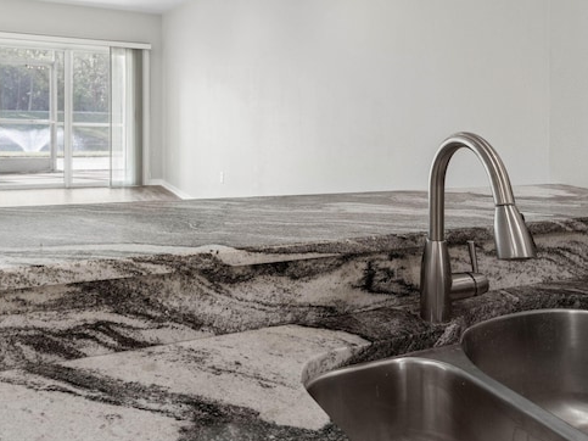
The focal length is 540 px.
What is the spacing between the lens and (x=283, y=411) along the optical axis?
2.07 ft

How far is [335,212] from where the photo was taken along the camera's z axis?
1.20 metres

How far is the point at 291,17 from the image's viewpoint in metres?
4.17

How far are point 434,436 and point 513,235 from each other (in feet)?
1.12

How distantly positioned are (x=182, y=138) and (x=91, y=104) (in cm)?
159

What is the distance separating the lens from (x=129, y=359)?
2.48 ft

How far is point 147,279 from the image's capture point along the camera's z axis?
796 millimetres

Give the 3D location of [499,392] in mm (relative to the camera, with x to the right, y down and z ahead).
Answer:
(283, 237, 759)

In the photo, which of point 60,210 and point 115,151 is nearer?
point 60,210

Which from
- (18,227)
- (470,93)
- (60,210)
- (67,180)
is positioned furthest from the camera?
(67,180)

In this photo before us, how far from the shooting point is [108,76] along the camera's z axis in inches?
300

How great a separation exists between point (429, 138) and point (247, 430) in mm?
2366

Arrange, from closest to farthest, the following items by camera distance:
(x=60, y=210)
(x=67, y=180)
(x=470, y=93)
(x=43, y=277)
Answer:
(x=43, y=277), (x=60, y=210), (x=470, y=93), (x=67, y=180)

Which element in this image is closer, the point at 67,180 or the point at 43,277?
the point at 43,277

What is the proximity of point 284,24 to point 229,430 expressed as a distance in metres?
4.11

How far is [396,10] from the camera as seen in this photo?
9.69 ft

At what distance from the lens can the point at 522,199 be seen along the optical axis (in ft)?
4.87

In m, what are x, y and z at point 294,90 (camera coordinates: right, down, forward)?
(0.00, -1.00, 4.15)

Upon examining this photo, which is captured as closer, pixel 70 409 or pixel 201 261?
pixel 70 409

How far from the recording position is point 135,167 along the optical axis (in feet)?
25.6

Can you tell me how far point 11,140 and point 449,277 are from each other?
7.56 meters

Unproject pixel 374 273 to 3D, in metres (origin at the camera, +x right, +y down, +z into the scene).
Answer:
(0.15, 0.10, 0.99)

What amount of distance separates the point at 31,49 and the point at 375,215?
7.41 meters
